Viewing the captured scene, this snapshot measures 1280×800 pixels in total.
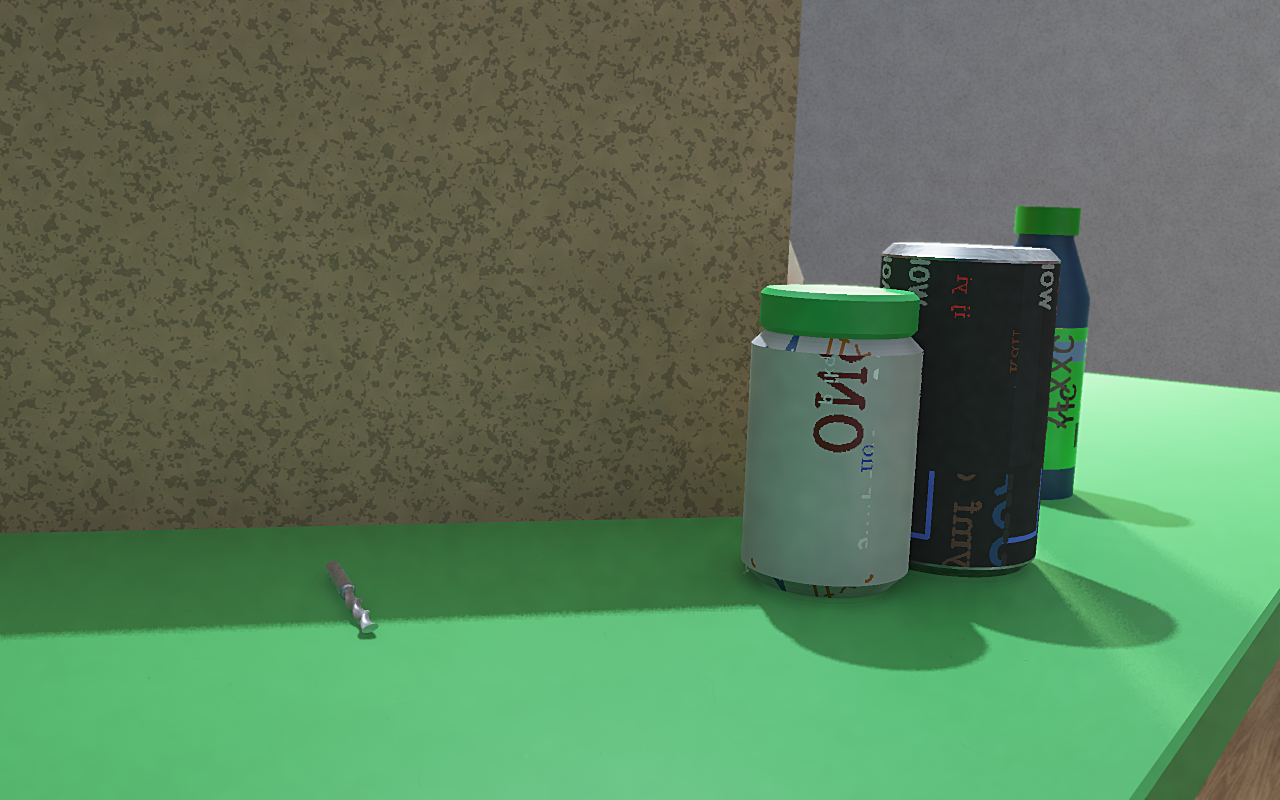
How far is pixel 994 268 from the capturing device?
442mm

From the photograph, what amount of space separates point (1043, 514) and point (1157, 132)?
3.632 metres

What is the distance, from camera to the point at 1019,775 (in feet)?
0.976

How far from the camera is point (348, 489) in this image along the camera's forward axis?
0.503 m

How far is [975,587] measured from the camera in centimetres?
45.0

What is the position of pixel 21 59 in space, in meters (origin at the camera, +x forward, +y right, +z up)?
(0.452, -0.226, 0.124)

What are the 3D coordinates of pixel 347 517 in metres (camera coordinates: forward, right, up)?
(0.505, -0.119, -0.048)

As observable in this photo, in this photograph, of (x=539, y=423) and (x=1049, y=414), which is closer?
(x=539, y=423)

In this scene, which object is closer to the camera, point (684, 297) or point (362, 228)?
point (362, 228)

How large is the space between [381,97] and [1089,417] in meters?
0.578

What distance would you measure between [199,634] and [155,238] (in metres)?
0.173

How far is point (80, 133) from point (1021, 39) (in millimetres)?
4145

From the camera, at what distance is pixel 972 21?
431.7 cm

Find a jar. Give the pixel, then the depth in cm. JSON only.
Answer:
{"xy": [832, 439], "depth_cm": 41.7}

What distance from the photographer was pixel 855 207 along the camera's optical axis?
4802 mm

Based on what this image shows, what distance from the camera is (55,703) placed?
1.048 feet

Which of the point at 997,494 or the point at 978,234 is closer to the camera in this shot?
the point at 997,494

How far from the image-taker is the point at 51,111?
45.7cm
